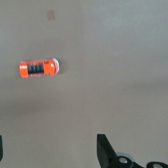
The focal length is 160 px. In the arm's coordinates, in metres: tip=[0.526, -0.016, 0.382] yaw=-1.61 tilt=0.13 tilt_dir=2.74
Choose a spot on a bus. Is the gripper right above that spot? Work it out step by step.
Bus: pixel (38, 67)
Going straight down, the gripper lands at: (62, 71)
Offset right in the image ≈ -0.073 m
Offset up in the image ≈ 0.022 m
Image right, in the arm's axes = (cos(yaw), sin(yaw)) = (cos(-1.61), sin(-1.61)) = (-0.039, -0.999)
Image up, in the arm's axes = (-sin(yaw), cos(yaw)) = (0.999, -0.039)
Move = offset right · image right + offset up · image up = -0.073 · (-0.039, -0.999) + 0.022 · (0.999, -0.039) = (0.025, 0.072) m
Target = tip + move = (0.526, -0.016) + (0.025, 0.072) = (0.551, 0.056) m
Length of the move = √(0.025² + 0.072²) = 0.076 m
Lined up (within 0.02 m)? 0.076 ≥ 0.02, so no
